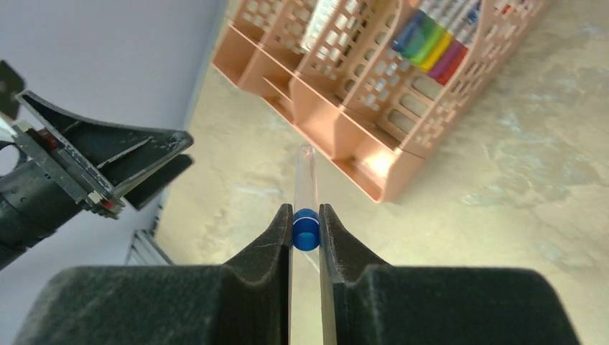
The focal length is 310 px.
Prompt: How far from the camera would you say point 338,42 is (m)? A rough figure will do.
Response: It's 0.38 m away.

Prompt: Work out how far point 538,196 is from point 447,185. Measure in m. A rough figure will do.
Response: The distance is about 0.09 m.

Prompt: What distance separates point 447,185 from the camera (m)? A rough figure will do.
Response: Depth: 0.35 m.

